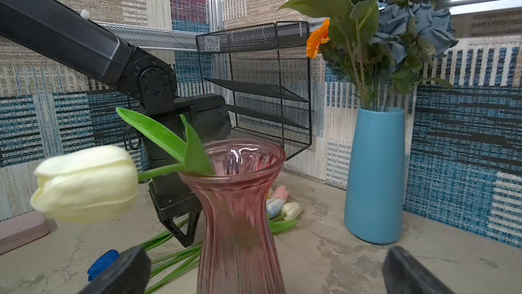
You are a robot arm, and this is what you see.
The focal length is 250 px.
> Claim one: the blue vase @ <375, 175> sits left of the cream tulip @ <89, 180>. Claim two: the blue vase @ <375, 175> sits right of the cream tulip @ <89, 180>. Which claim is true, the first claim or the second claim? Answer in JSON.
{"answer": "the second claim"}
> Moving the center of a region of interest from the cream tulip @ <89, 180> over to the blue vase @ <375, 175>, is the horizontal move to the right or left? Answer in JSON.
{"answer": "right"}
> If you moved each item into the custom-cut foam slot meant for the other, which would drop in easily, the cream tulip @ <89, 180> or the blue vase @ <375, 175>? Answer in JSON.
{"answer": "the cream tulip"}
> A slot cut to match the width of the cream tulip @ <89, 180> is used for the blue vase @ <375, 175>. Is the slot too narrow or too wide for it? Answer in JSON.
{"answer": "too narrow"}
